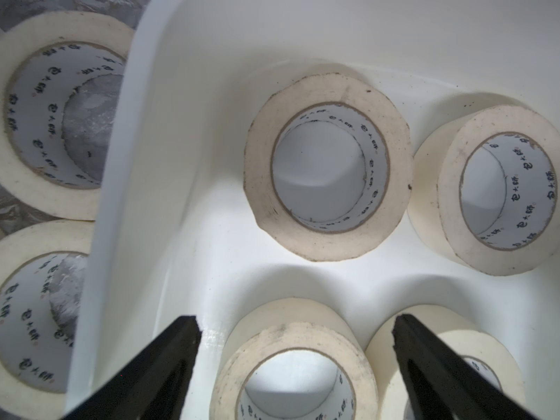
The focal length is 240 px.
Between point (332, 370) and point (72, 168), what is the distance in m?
0.24

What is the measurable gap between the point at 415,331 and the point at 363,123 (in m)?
0.12

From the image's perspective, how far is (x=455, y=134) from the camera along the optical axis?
0.15 meters

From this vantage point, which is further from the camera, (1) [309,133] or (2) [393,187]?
(1) [309,133]

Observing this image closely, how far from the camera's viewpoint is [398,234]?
19.2cm

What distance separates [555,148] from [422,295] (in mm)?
142

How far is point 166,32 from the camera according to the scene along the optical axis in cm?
9.4

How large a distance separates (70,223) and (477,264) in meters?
0.27

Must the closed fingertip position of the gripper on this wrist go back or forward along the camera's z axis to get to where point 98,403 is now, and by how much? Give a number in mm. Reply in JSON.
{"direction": "back", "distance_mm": 31}

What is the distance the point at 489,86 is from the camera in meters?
0.16

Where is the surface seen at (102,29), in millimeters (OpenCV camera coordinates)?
(-103, -99, 140)

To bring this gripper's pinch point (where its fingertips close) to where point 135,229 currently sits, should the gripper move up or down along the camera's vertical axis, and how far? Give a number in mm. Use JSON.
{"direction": "up", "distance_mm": 38}

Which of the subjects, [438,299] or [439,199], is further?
[438,299]

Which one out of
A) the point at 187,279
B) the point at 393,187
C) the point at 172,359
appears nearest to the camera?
the point at 172,359

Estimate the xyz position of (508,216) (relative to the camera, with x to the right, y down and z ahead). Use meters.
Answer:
(0.196, 0.005, 0.188)

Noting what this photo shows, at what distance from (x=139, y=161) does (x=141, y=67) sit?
0.112 ft

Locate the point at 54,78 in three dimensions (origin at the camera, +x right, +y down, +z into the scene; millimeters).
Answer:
(-144, -79, 157)

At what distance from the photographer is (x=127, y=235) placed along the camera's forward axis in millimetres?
103

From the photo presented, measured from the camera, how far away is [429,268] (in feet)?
0.64

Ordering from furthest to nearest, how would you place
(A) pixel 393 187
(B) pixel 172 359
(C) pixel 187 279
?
(C) pixel 187 279 > (A) pixel 393 187 > (B) pixel 172 359

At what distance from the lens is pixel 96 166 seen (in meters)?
0.18

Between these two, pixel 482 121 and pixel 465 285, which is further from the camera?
pixel 465 285

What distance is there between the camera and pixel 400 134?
5.89 inches

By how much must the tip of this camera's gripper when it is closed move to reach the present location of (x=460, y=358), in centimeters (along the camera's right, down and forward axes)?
(4.9, -0.2, -2.6)

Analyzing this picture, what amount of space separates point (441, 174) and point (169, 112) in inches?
6.62

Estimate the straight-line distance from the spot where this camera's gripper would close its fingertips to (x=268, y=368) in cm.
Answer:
12.3

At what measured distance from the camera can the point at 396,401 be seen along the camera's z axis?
16.4cm
